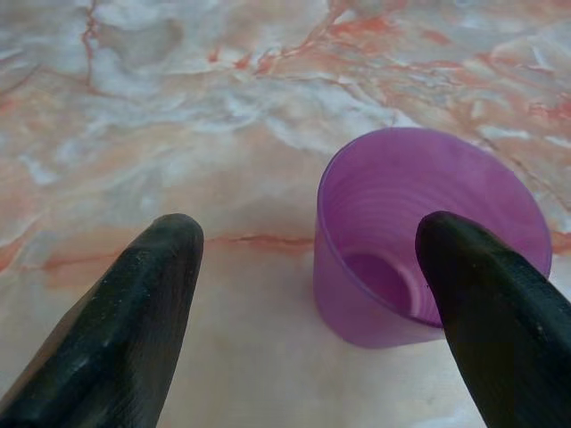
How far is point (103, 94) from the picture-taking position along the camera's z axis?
25.1 centimetres

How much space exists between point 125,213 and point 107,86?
0.113 metres

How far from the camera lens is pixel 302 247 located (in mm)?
196

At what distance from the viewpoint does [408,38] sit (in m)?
0.312

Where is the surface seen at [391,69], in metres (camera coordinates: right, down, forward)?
(0.084, -0.117, 0.287)

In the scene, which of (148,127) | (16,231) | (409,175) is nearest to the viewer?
(409,175)

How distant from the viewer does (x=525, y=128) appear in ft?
0.853

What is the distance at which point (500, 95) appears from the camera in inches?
10.97

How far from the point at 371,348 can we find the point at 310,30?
0.261m

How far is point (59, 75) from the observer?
26.0 centimetres

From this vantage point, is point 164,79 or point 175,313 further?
point 164,79

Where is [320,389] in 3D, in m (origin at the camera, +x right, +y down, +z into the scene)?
(0.015, 0.077, 0.159)

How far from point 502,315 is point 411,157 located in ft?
0.259

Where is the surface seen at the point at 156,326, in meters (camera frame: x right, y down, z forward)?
(-0.024, 0.021, 0.067)

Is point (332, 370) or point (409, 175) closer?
point (409, 175)

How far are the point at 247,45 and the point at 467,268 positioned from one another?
10.63 inches

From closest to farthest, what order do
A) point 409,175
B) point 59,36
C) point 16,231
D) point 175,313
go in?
point 175,313 → point 409,175 → point 16,231 → point 59,36

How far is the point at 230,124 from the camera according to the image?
242 millimetres

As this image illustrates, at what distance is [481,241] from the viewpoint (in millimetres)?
81

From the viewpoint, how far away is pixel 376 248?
0.191m

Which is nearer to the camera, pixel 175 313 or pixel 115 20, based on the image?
pixel 175 313

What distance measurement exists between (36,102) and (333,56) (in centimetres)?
21.9

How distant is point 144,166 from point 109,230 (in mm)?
46
